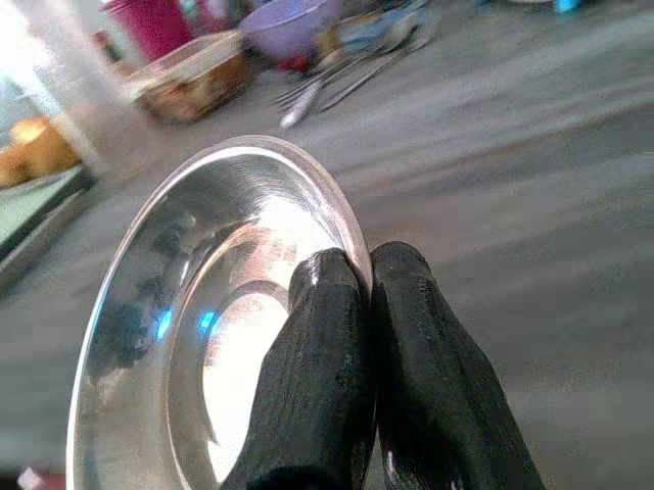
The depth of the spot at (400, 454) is 2.5 inches.
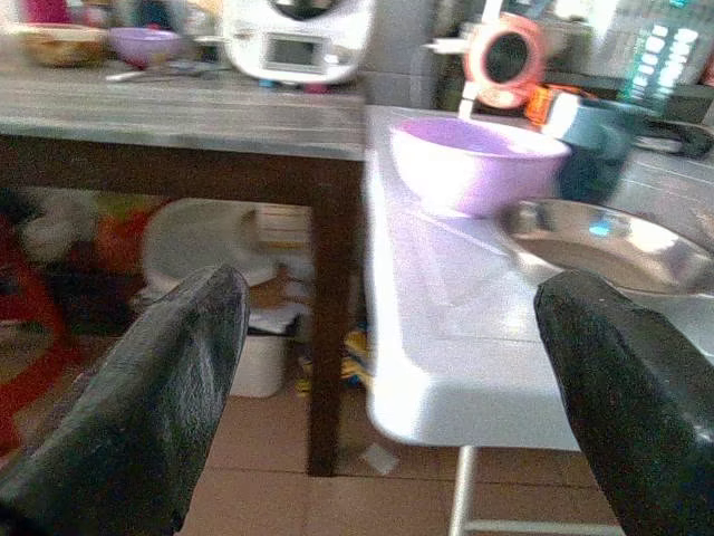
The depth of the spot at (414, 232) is 13.5 inches.
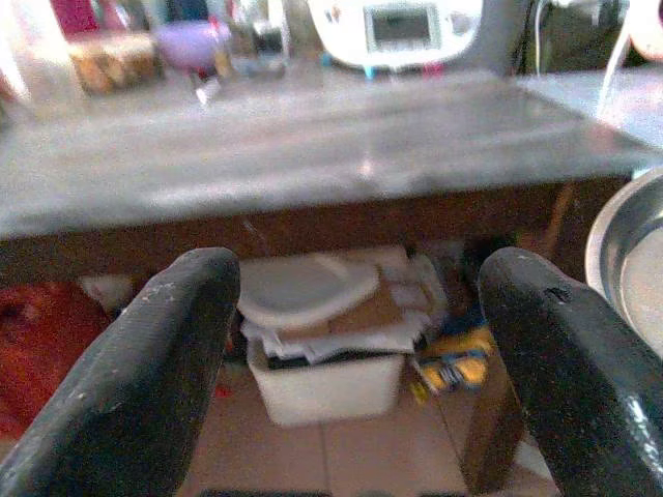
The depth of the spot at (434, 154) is 15.0 inches.
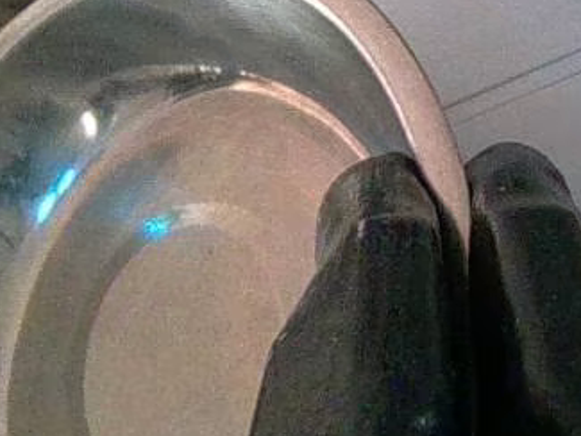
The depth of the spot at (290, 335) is 2.8 inches.
